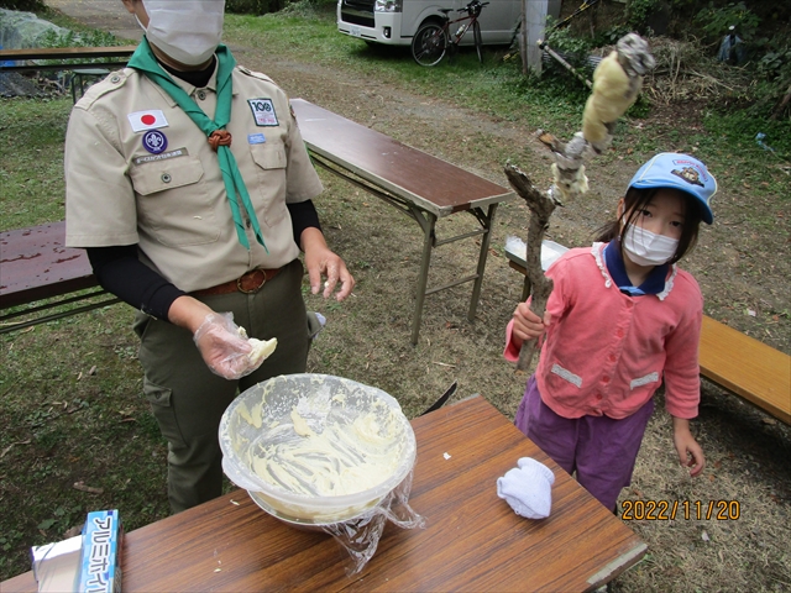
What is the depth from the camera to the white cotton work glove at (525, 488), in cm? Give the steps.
Opposite edges: (526, 456), (526, 518)
Real size across the view: about 15.3 cm
Apparent size = 518 - 456 = 62 px
Focal length: about 550 px
Depth = focal length * real size / apparent size = 550 * 15.3 / 62 = 135.7 cm
